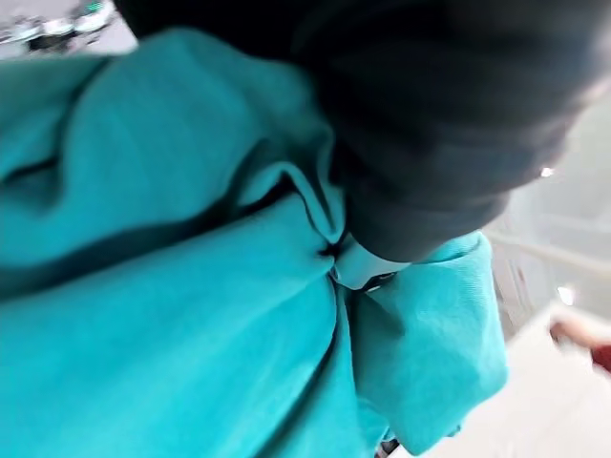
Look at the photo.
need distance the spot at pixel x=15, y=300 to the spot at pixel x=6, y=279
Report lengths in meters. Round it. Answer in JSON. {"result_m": 0.02}
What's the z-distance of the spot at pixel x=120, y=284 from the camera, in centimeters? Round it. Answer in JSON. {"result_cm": 7}
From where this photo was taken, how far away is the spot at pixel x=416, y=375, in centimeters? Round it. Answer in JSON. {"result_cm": 12}
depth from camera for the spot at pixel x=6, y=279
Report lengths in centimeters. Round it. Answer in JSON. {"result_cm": 7}
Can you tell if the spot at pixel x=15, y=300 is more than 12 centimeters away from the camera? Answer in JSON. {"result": false}
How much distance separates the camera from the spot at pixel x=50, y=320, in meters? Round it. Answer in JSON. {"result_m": 0.06}
